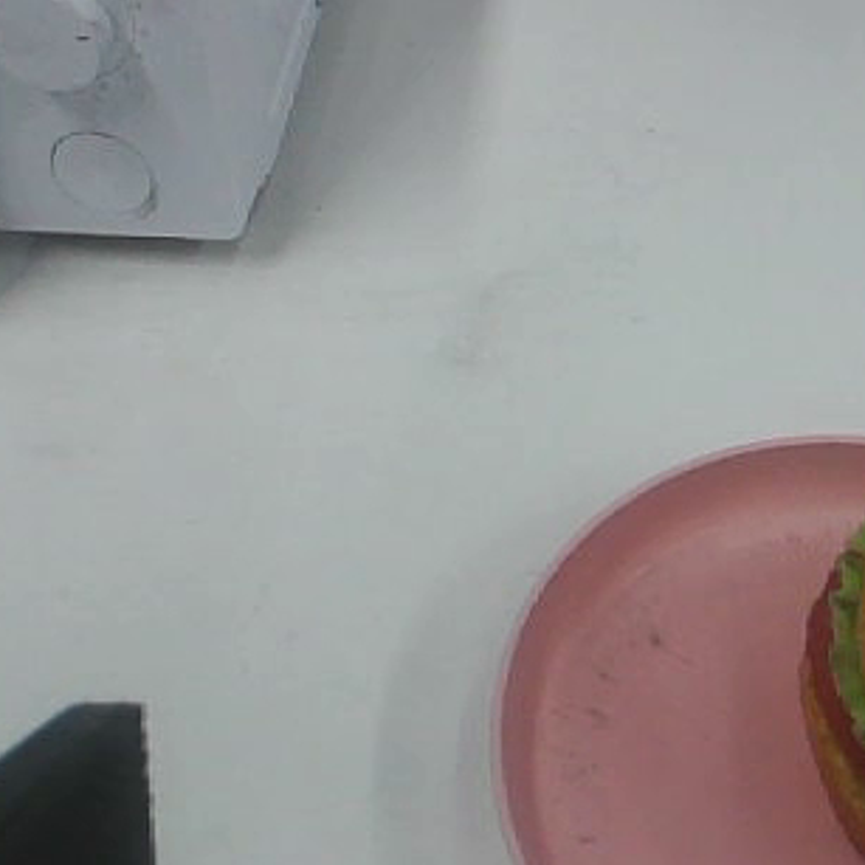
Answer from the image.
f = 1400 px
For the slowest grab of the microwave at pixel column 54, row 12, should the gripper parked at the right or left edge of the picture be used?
Right

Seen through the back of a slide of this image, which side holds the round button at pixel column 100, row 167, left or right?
Right

